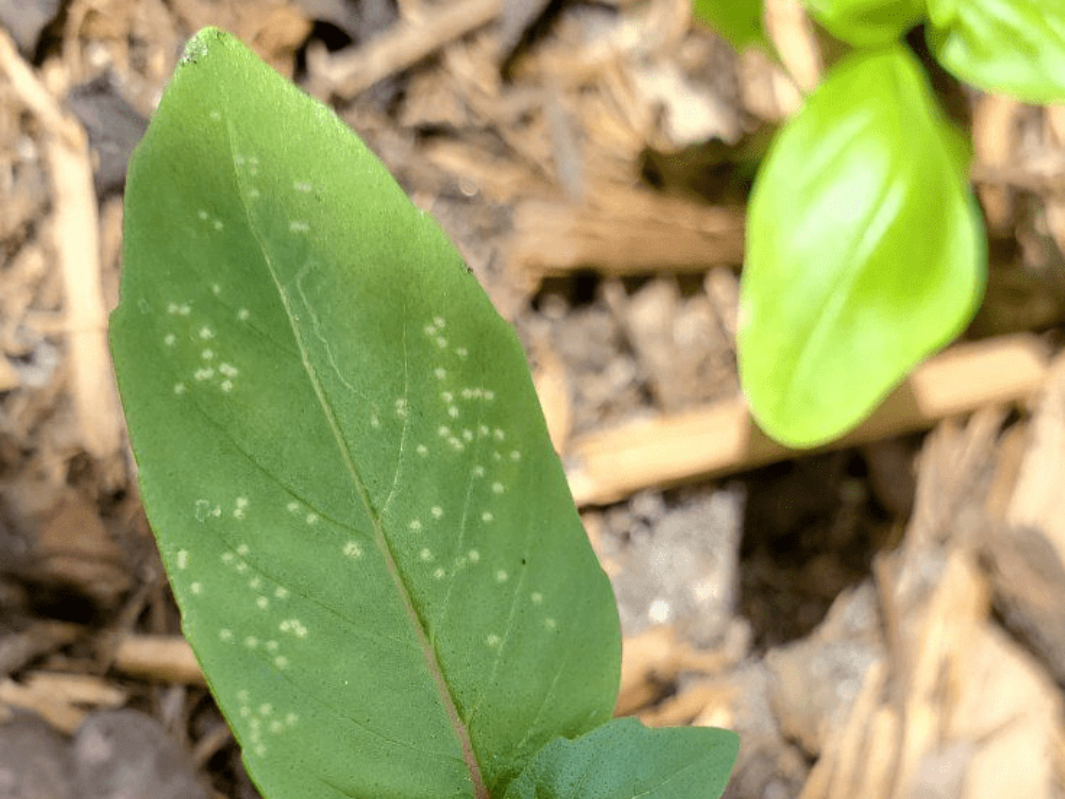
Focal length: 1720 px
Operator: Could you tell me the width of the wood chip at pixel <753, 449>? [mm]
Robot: My estimate is 8 mm.
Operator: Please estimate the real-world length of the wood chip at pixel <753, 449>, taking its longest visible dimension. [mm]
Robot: Somewhere around 50 mm.
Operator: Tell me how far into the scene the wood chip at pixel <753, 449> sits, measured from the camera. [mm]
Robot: Roughly 178 mm.
